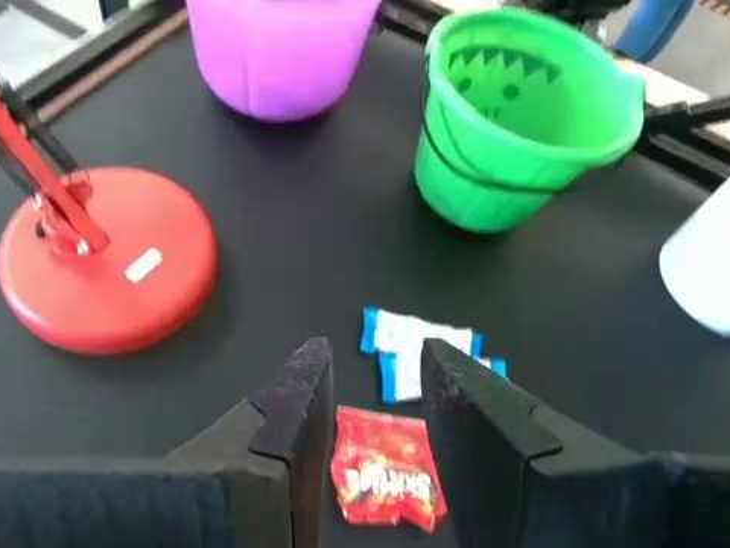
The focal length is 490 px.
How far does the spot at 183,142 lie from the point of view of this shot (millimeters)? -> 438 millimeters
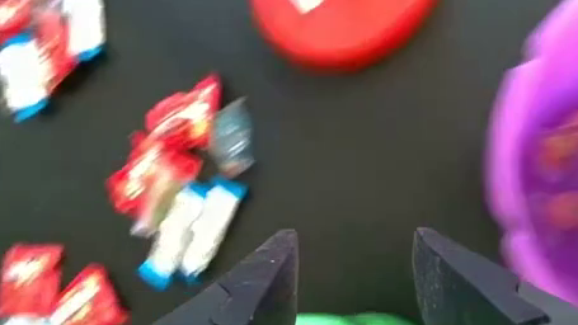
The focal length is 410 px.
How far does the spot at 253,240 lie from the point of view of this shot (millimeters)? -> 358 millimeters
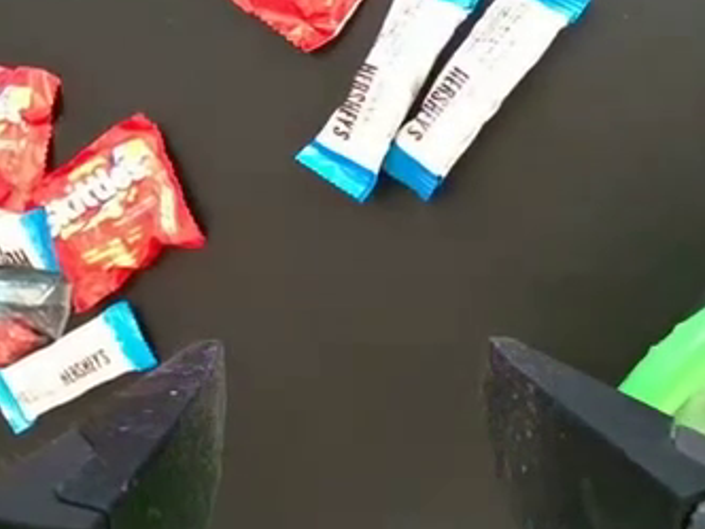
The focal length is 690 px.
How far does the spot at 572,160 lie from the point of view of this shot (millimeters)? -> 266 millimeters
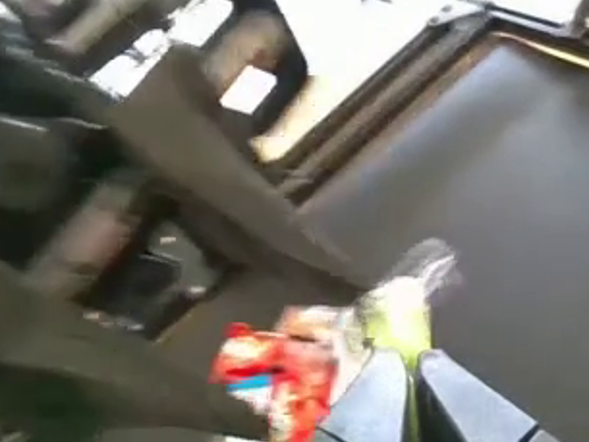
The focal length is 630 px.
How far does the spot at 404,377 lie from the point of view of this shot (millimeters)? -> 88 millimeters
